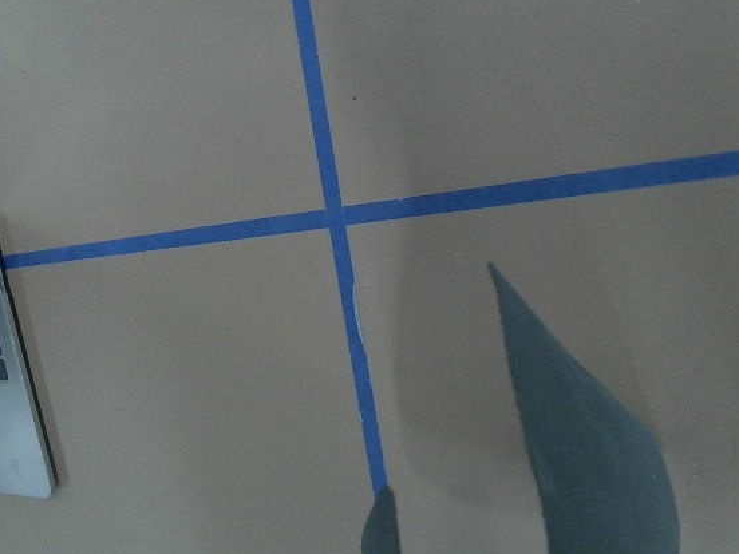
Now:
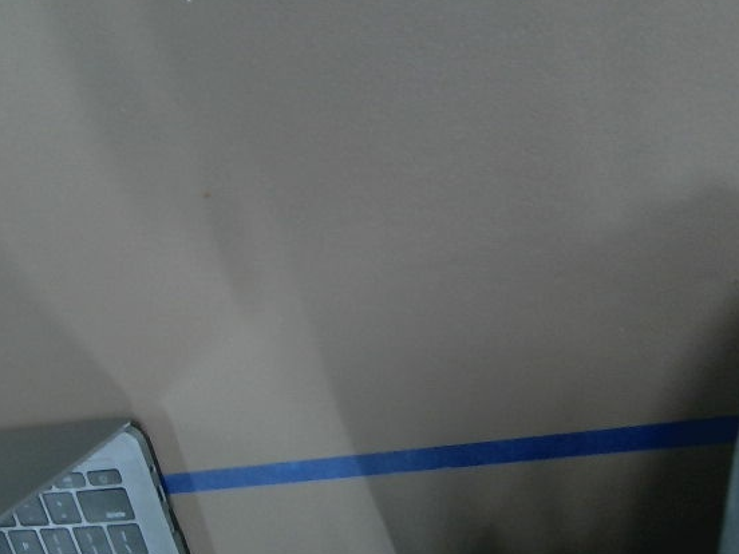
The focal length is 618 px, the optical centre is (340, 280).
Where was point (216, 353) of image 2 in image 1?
[27, 172]
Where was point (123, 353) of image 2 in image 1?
out of view
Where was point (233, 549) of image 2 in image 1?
[37, 308]
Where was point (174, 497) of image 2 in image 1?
[10, 270]
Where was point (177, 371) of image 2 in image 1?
[9, 183]
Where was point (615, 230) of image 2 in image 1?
[207, 95]
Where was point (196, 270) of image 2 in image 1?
[17, 118]
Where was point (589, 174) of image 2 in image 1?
[193, 60]
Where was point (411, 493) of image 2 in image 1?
[122, 268]
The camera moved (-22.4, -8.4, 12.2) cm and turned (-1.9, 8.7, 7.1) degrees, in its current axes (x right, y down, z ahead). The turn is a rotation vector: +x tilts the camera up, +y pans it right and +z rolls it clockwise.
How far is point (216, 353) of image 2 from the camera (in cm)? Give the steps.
Match in image 1: (27, 172)
Lens distortion: small
With the camera's turn undone = (27, 172) rotated by (1.9, -8.7, -7.1) degrees = (-118, 189)
Disparity in x = -118 - 216 = -334 px
Pixels from centre = -118 - 340 = -458 px
Depth = (focal length · move right - pixels from centre · move ahead) / disparity = (618 · (-22.4) - (-458) · 12.2) / (-334) = (-13843.2 - (-5587.6)) / (-334) = -8255.6 / (-334) = 24.7 cm
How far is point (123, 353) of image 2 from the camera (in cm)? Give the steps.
Match in image 1: out of view, so can't triangulate
Estimated depth ≈ 25.8 cm
